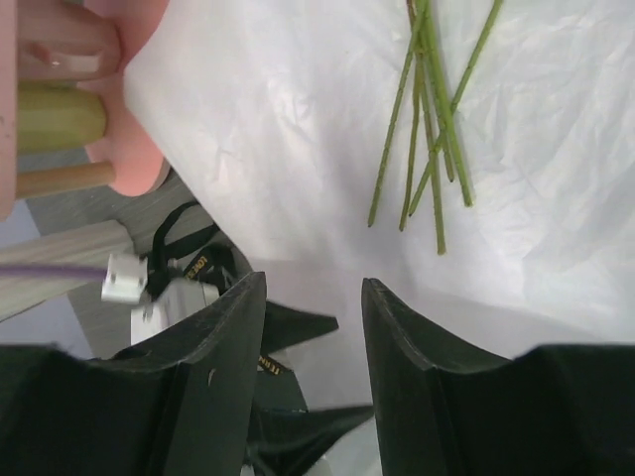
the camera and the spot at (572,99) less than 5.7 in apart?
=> No.
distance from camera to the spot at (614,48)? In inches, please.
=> 9.4 in.
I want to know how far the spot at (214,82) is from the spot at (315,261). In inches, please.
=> 8.2 in.
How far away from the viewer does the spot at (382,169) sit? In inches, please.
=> 13.4 in.
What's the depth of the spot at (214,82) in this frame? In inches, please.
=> 15.4 in.
